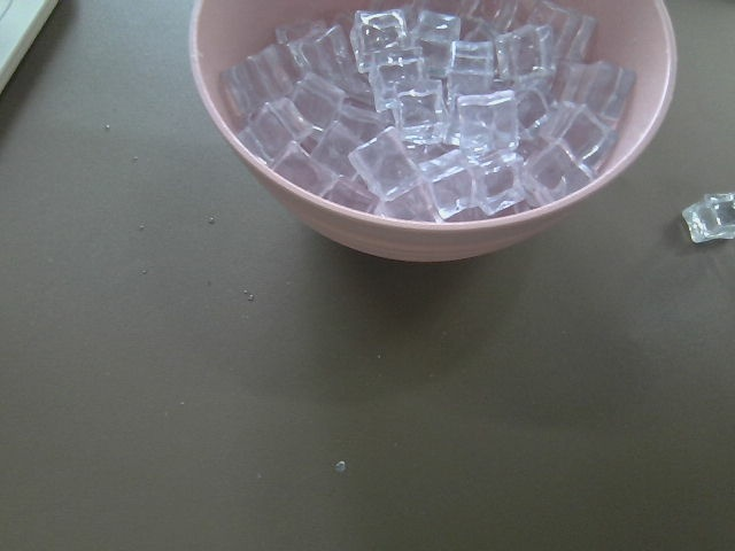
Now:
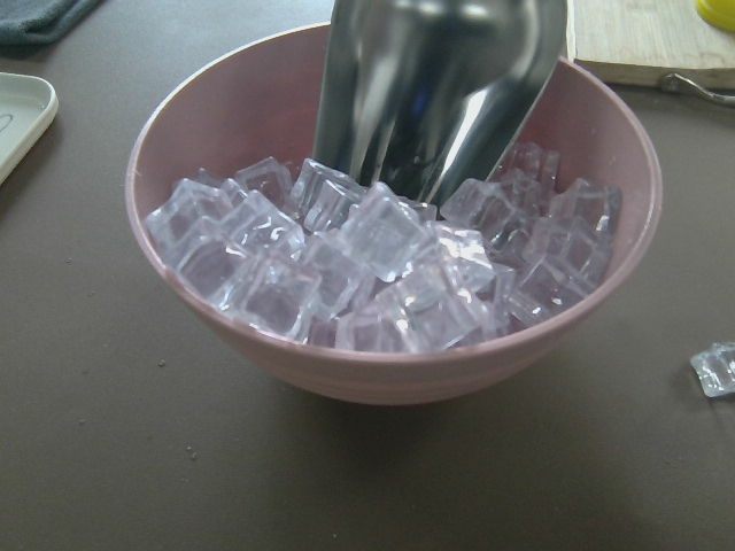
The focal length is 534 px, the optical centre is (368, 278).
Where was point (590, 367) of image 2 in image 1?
[598, 220]
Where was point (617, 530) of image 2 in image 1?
[613, 345]
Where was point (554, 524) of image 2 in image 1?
[563, 340]
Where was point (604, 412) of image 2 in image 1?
[608, 256]
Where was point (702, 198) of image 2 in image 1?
[706, 71]
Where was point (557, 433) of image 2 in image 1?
[568, 272]
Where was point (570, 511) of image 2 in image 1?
[576, 331]
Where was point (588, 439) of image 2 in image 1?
[593, 276]
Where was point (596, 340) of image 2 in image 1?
[604, 197]
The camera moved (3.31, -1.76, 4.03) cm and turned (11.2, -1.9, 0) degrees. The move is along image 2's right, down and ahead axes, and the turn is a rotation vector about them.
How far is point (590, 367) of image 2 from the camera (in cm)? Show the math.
In image 1: (598, 220)
Lens distortion: small
With the camera's turn undone = (598, 220) rotated by (-11.2, 1.9, 0) degrees = (619, 325)
Shift in y = 325 − 367 = -42 px
Pixels from centre = 325 − 278 = 47 px
Depth = (focal length × move down − pixels from centre × move ahead) / shift = (534 × (-1.76) − 47 × 4.03) / (-42) = (-939.84 − 189.41) / (-42) = -1129.25 / (-42) = 26.9 cm
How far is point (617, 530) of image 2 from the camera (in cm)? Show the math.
In image 1: (613, 345)
Lens distortion: small
With the camera's turn undone = (613, 345) rotated by (-11.2, 1.9, 0) degrees = (647, 457)
Shift in y = 457 − 530 = -73 px
Pixels from centre = 457 − 278 = 179 px
Depth = (focal length × move down − pixels from centre × move ahead) / shift = (534 × (-1.76) − 179 × 4.03) / (-73) = (-939.84 − 721.37) / (-73) = -1661.21 / (-73) = 22.8 cm
